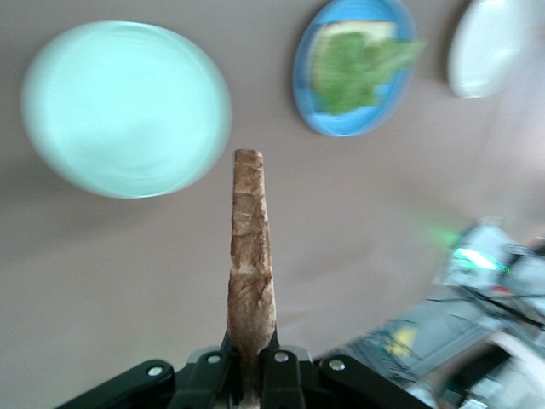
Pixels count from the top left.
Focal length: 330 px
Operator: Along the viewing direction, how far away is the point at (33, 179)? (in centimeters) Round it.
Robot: 38 cm
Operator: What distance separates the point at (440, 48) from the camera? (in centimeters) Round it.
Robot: 58 cm
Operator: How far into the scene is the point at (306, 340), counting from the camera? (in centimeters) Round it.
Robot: 87 cm
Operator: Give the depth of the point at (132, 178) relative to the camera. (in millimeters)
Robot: 423 mm
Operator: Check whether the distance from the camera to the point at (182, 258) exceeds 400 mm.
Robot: Yep
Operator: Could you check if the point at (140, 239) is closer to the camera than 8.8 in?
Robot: Nope
